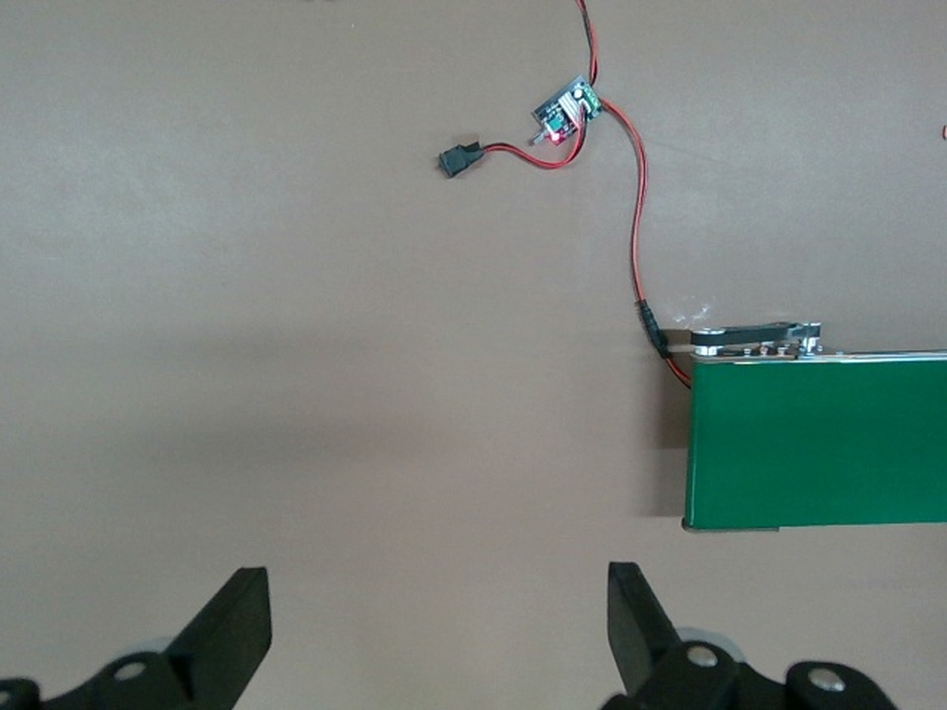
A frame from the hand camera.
**Question:** Find the left/right offset of the small circuit board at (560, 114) relative to the tips of the gripper. I need it in mm.
**Answer:** 80 to the right

**Question:** Up or down from the gripper's aim in the wrist cam: how far to the small circuit board (mm)?
**Answer:** 245 up

**Question:** What depth would a depth sensor at the camera report for the small circuit board (mm)? Number only.
**Answer:** 490

